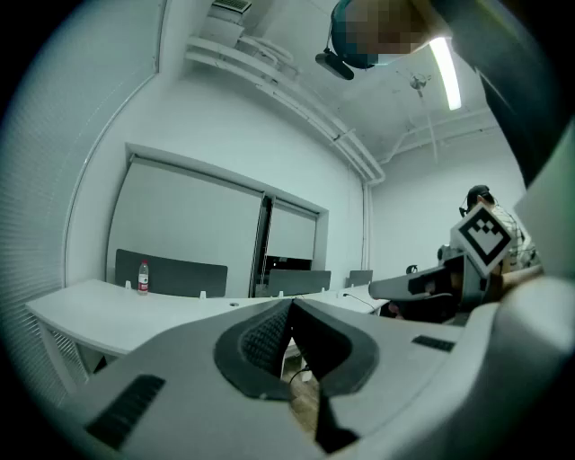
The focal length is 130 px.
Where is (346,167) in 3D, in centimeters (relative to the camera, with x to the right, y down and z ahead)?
(105.8, -119.6, 229.5)

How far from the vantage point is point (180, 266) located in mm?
763

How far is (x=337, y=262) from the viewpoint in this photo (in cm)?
179.5

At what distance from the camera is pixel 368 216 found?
2.47m

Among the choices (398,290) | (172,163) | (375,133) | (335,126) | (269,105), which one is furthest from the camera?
(375,133)

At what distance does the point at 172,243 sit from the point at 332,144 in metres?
2.47

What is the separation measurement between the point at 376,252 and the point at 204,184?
9.660 ft

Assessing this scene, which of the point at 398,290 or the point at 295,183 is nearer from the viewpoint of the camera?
the point at 398,290

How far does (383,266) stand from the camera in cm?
225.3

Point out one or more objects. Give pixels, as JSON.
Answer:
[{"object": "water bottle", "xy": [142, 277]}]

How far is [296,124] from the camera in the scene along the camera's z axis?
1648 millimetres

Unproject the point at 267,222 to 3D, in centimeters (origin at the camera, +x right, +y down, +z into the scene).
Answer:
(-25.0, -10.0, 149.6)

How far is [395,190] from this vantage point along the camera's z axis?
2281 millimetres

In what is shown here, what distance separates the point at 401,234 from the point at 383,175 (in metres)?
1.20

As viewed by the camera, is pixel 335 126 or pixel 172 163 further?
pixel 335 126

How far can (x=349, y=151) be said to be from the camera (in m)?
1.91

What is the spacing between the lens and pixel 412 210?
1.98 metres

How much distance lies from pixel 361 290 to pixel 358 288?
114 mm
